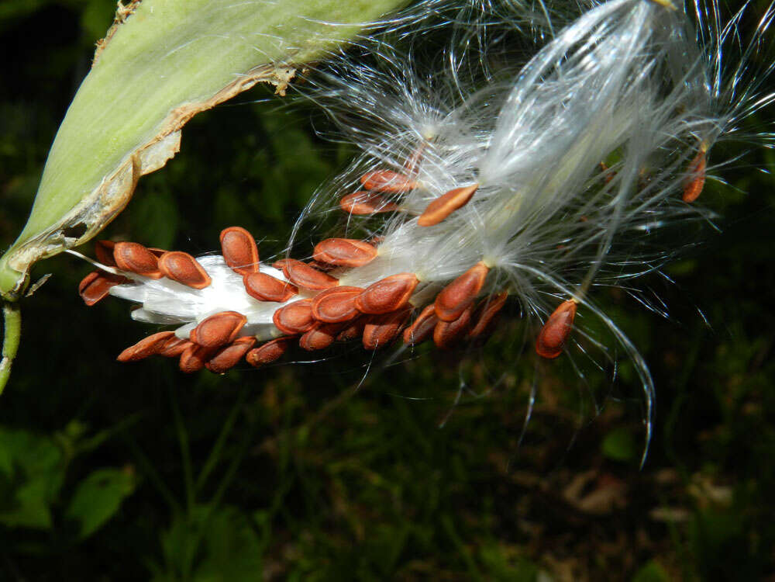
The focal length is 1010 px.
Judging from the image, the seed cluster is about 0.07 meters long.
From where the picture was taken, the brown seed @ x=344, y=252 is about 0.12 meters away.
